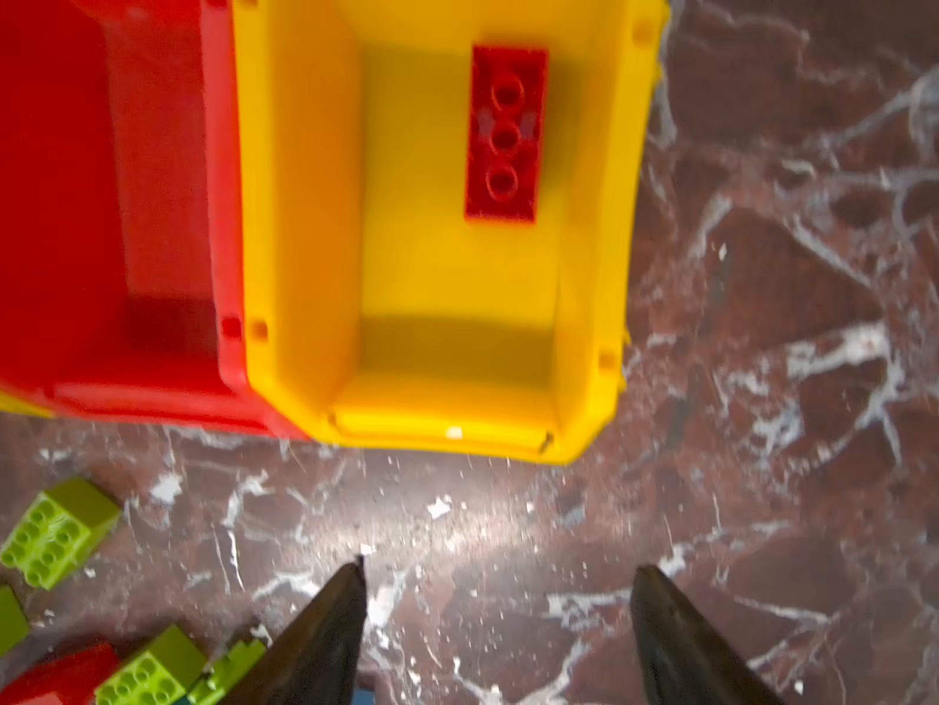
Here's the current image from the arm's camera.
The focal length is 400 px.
**Pushing a blind up over this picture from the bottom, which disappears first: the green brick @ [71, 515] or the green lego @ [228, 664]?**
the green lego

**Sweeping across the picture rightward, which of the green brick @ [71, 515] or the green lego @ [228, 664] gets touched last?**
the green lego

**To come at the green brick @ [71, 515] from its side facing away from the gripper, should you approach it from its left or right, in the camera's view?**
left

**Would at least one of these be false in the camera view: 'the green lego @ [228, 664] is right of the gripper', 'the gripper is left of the green lego @ [228, 664]'?**
yes

